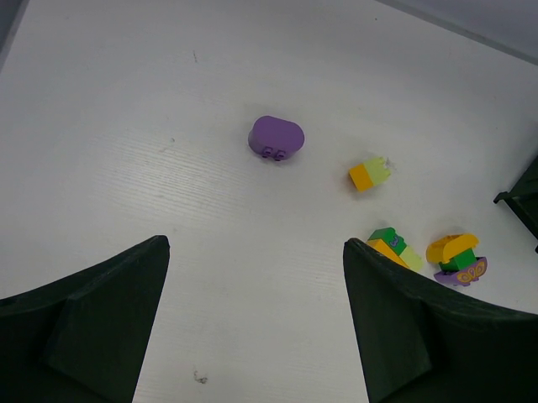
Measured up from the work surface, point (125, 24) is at 0 millimetres.
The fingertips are 232 millimetres off the work surface.
